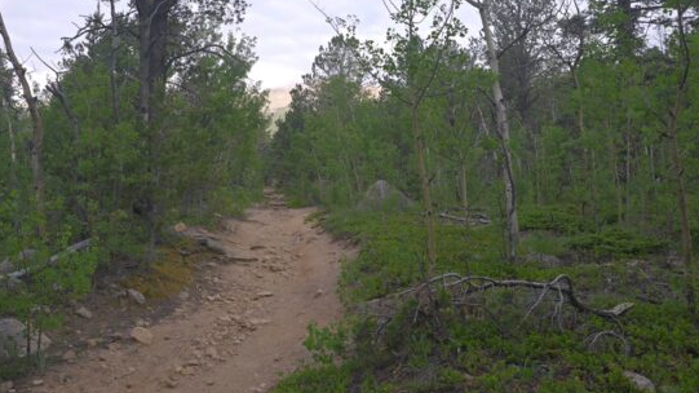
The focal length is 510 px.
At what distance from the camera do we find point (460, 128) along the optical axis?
10672 mm

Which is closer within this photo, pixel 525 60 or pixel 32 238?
pixel 32 238

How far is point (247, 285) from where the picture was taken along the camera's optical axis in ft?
35.6

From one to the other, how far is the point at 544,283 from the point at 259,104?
1807 cm

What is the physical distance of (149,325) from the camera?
8.06m

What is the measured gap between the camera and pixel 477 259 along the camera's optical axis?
9557mm

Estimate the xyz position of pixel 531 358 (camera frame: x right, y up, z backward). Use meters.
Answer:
(1.82, -1.64, -5.40)

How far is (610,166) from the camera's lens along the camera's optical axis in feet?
47.0

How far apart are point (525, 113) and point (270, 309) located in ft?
67.2

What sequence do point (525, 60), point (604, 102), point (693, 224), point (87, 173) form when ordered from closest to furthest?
point (87, 173), point (693, 224), point (604, 102), point (525, 60)

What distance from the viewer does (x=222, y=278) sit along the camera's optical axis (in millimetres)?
10956

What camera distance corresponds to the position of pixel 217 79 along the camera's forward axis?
1668 centimetres

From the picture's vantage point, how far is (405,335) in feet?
19.8

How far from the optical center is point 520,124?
73.3 ft

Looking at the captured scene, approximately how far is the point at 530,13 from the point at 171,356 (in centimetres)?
1946

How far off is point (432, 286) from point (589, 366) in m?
1.91

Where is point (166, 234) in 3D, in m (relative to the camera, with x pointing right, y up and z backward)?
(-3.78, -0.79, -10.26)

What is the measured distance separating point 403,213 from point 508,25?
10.5 m

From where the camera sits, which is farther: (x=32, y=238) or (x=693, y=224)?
(x=693, y=224)

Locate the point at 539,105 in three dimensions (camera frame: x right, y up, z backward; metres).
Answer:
(10.79, 5.23, -30.55)

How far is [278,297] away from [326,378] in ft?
14.8

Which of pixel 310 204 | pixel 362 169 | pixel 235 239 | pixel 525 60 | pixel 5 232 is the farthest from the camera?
pixel 310 204

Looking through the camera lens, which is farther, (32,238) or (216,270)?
(216,270)
